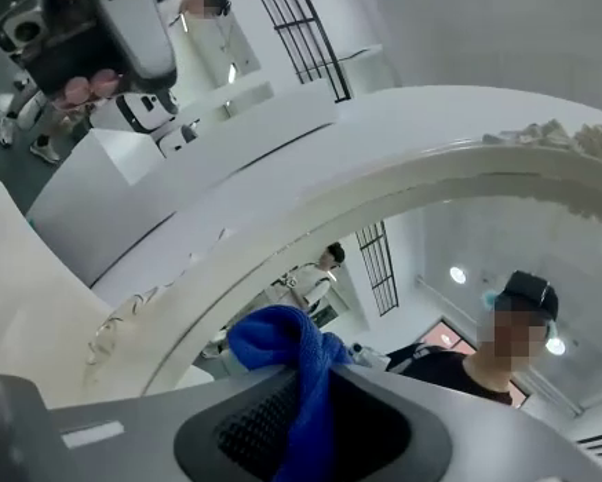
<question>Given the blue microfibre cloth at (284, 344) and pixel (183, 376), return the one farther from the camera.</question>
<answer>Checking the blue microfibre cloth at (284, 344) against pixel (183, 376), the farther from the camera turns out to be pixel (183, 376).</answer>
<question>Could you estimate how far pixel (262, 233) is from the camera?</question>
<answer>The z-distance from the camera to pixel (262, 233) is 24.6 cm.</answer>
<question>What's the spatial distance between pixel (298, 130) and the blue microfibre cloth at (284, 344)?</question>
<answer>The direct distance between pixel (298, 130) and the blue microfibre cloth at (284, 344) works out to 116.9 cm.</answer>
<question>Any idea how far pixel (497, 193) is from pixel (183, 376)?</question>
<answer>The estimated distance from pixel (183, 376) to pixel (497, 193) is 43.4 cm.</answer>
